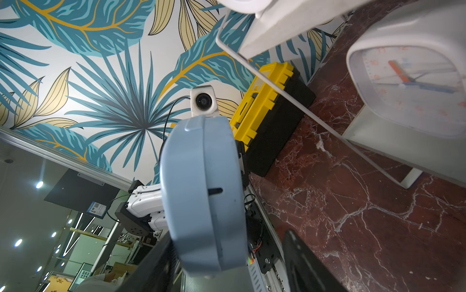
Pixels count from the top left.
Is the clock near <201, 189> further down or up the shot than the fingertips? up
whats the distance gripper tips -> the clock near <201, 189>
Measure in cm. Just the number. 3.9
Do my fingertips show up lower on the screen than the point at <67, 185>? yes
